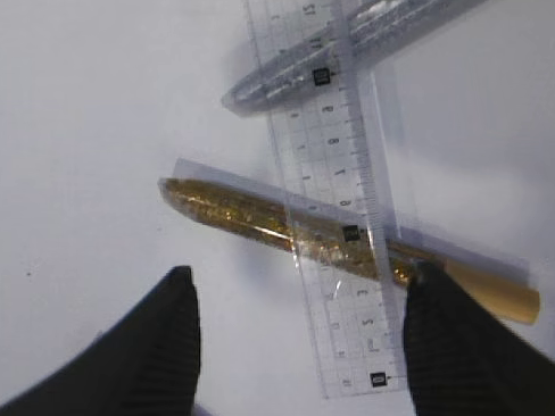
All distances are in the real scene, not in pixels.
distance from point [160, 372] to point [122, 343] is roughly 0.9cm
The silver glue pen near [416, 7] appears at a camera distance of 16.2cm.
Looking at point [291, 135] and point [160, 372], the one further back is point [291, 135].
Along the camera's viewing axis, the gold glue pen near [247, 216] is 18.8cm out.
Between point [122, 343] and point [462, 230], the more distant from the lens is point [462, 230].
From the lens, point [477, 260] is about 18.8cm away.
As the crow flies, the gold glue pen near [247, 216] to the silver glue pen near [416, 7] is 8.5cm.
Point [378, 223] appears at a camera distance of 18.8cm.
